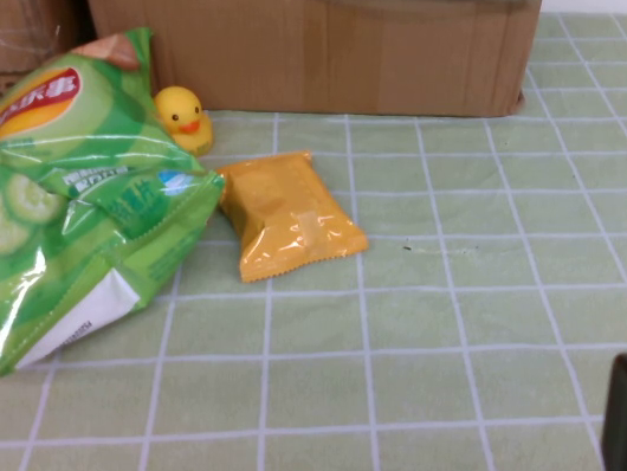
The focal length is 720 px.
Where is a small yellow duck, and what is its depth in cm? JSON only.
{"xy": [187, 123], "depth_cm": 43.3}
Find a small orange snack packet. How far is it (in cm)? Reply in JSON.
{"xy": [290, 224], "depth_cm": 37.8}
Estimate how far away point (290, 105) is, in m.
0.49
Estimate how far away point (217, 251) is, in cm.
39.2
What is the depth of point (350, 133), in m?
0.48
